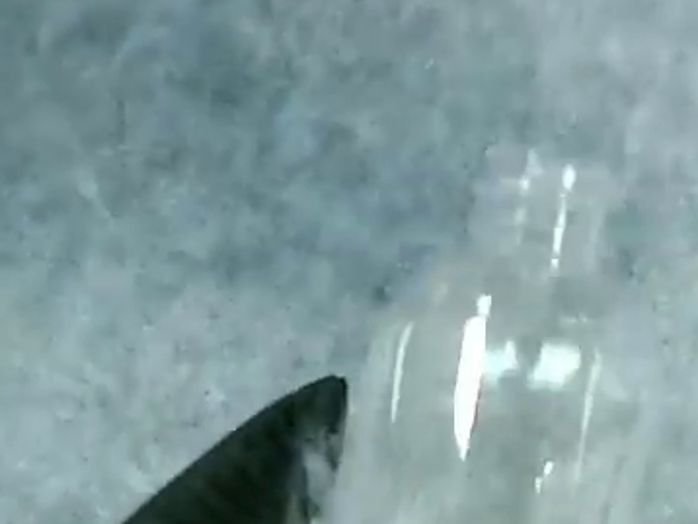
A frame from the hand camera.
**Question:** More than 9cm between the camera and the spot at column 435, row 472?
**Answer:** Yes.

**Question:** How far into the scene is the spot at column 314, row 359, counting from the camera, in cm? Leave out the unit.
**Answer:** 14.7

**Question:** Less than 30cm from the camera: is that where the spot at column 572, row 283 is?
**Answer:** Yes.

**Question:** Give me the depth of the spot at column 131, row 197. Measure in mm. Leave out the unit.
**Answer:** 142

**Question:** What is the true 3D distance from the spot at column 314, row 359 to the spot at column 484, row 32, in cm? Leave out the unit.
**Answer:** 6.0

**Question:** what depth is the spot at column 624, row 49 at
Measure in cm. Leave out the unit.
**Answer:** 12.8

